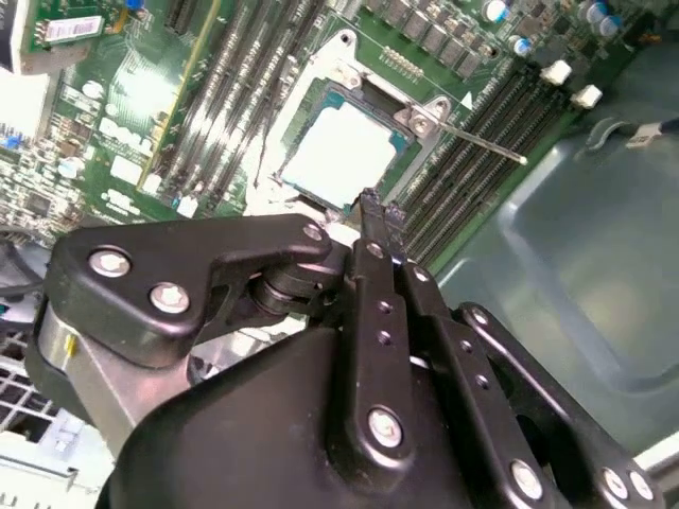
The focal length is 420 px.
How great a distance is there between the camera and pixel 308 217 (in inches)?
4.69

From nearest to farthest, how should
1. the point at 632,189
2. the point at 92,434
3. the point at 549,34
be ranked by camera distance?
the point at 632,189
the point at 549,34
the point at 92,434

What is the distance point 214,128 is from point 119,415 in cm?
17.3

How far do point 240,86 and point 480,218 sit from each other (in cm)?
14.6

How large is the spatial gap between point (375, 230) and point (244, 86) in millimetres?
109

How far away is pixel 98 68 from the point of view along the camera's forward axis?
197 millimetres

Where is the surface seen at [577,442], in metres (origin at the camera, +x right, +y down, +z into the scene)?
(0.050, 0.040, 0.087)

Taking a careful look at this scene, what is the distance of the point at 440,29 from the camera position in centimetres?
18.4

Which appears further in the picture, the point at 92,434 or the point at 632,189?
the point at 92,434

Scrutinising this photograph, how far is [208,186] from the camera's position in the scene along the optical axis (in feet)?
0.74

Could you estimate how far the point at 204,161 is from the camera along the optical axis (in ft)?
0.71

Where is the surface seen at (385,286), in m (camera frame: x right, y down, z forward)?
(0.012, 0.008, 0.103)

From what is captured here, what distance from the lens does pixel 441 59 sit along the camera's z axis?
19.3cm

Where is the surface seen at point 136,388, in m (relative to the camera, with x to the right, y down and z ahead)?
(-0.031, 0.021, 0.065)

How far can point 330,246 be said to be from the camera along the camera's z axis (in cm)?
11.6

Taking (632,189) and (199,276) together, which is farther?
(632,189)

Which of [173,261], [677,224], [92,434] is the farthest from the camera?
[92,434]

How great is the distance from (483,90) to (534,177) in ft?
0.18

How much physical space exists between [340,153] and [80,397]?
16.6 centimetres

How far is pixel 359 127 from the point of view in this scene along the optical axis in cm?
20.5

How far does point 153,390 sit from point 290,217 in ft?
0.20

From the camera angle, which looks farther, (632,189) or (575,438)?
(632,189)

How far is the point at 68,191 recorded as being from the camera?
0.23 metres
